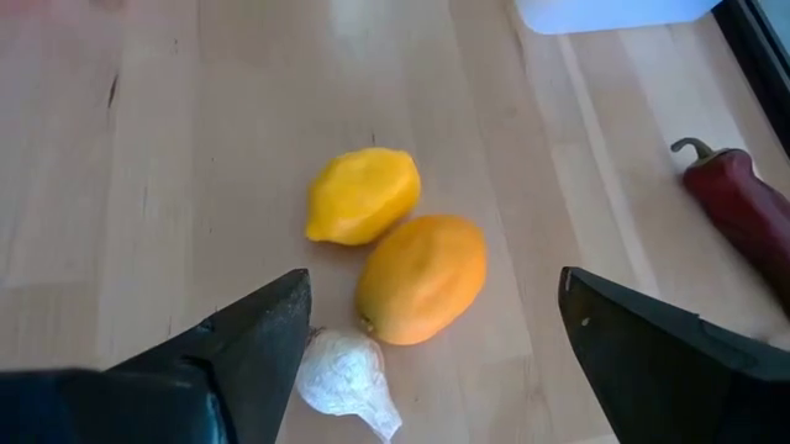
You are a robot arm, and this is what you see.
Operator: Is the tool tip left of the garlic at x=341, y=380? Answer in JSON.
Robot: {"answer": false}
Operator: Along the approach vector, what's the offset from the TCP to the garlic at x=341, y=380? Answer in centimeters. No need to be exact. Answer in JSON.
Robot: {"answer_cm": 5}
